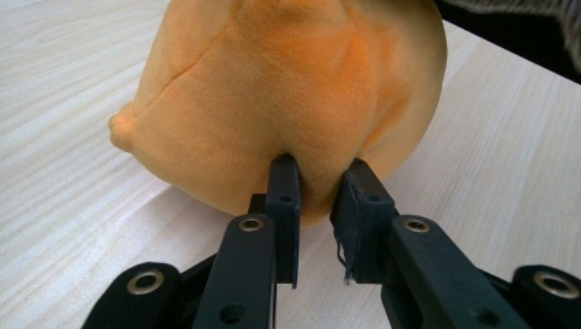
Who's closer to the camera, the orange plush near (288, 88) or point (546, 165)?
orange plush near (288, 88)

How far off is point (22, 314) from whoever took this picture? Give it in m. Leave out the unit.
0.12

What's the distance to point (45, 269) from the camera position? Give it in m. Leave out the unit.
0.13

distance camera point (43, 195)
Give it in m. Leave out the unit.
0.15

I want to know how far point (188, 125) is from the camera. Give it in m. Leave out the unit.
0.11

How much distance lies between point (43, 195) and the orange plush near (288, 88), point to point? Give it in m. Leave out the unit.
0.14

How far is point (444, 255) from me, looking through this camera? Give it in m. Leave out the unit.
0.06

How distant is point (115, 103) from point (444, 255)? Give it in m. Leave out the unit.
0.20

